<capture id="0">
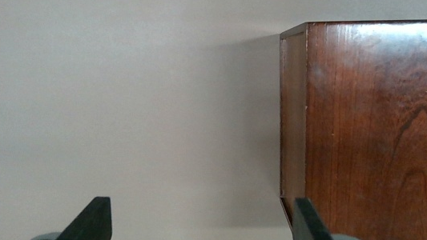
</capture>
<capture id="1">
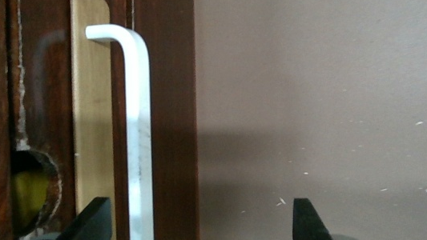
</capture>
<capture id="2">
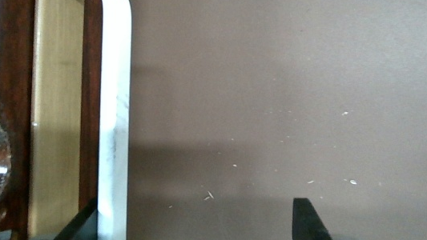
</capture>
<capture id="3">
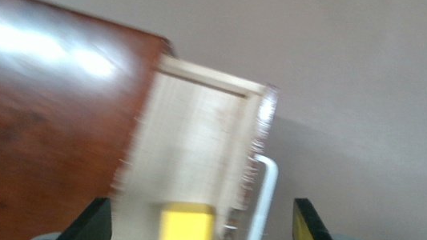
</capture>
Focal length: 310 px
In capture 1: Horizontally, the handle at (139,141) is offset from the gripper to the left.
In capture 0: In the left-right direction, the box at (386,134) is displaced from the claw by 235 millimeters to the right.
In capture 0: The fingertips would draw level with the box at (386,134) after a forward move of 257 millimeters.
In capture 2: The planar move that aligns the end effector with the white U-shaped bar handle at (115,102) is 34 millimeters to the left and 62 millimeters up.
